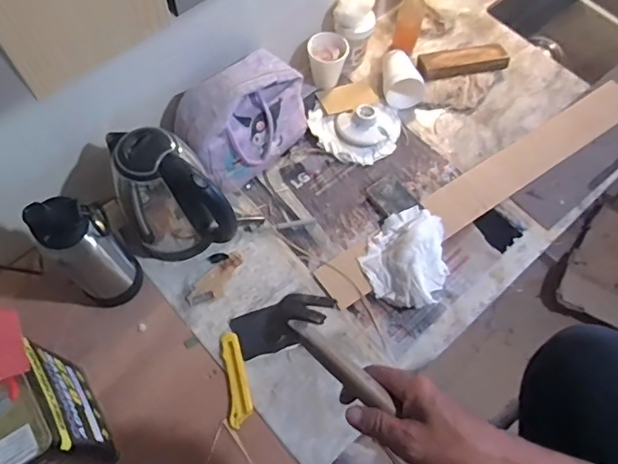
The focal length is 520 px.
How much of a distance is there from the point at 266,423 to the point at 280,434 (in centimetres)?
2.6

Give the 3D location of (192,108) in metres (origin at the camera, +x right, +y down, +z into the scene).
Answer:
(-0.182, -0.194, 0.813)

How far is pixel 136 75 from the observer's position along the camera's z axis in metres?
0.88

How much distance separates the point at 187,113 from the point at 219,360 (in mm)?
391

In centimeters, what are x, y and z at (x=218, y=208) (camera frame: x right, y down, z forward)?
(-12.8, -3.3, 73.6)

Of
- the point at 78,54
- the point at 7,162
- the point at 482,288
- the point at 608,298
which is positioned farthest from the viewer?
the point at 608,298

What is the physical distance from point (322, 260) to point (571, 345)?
0.41 metres

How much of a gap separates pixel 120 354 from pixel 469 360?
45.72 inches

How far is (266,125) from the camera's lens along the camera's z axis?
35.29 inches

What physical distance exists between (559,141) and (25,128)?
36.70 inches

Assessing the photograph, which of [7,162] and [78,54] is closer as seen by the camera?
[78,54]

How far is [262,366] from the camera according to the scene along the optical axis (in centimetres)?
80.5

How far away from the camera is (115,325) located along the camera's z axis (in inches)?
32.33

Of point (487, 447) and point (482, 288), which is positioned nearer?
point (487, 447)

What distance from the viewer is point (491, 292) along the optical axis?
2.826ft

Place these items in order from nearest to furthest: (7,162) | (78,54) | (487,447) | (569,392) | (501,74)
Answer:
(78,54)
(487,447)
(569,392)
(7,162)
(501,74)

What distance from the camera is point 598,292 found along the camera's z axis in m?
1.57

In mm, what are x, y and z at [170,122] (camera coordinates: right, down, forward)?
(-227, -179, 852)

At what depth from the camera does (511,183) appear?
3.113ft

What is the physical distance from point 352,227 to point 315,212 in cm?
7.0

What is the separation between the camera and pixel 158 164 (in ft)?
2.32

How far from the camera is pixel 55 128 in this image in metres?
0.77

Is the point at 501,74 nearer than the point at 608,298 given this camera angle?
Yes
